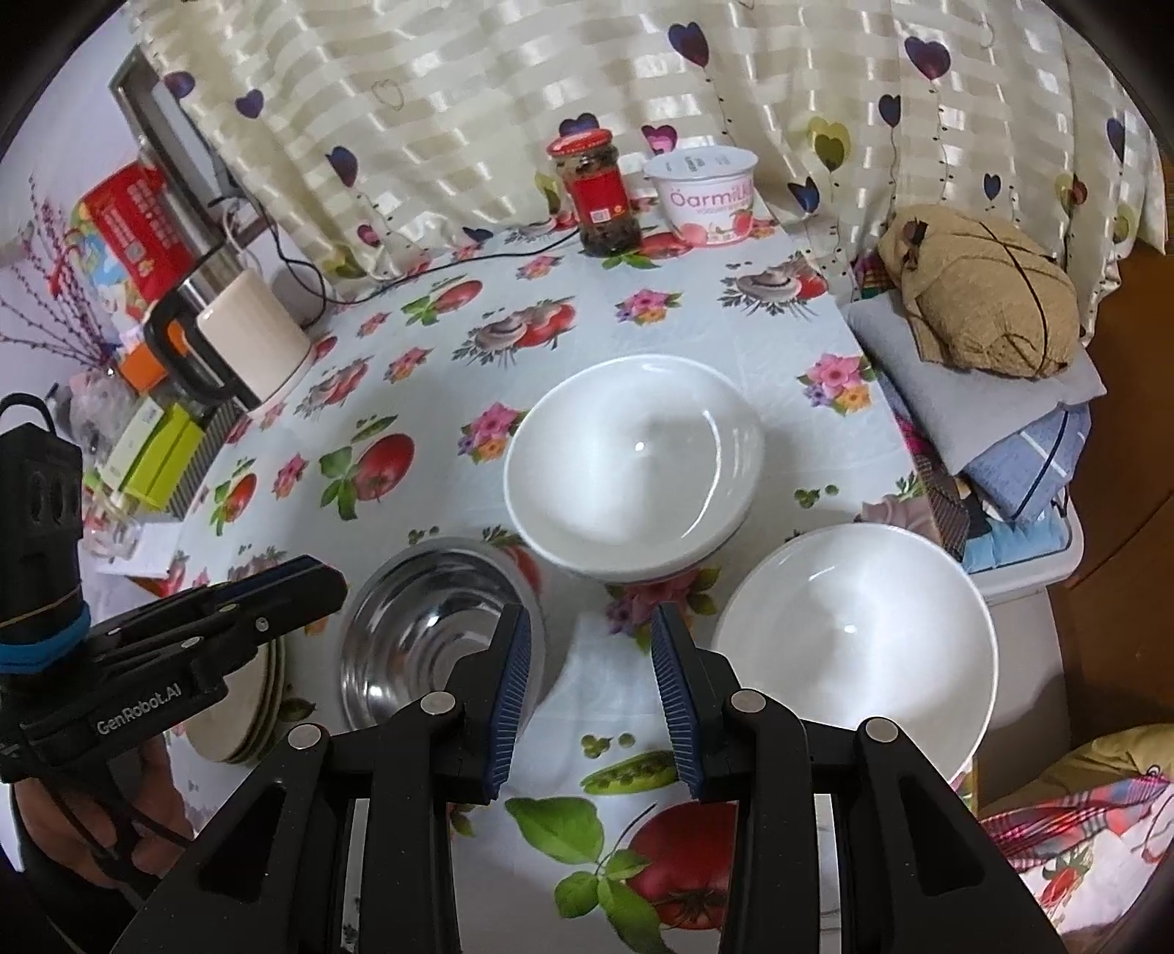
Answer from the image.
(1) Where would the kettle be in the camera's coordinate system (x right, y down, z forward)? Give x, y, z in cm.
Solution: (-43.6, -19.1, 44.6)
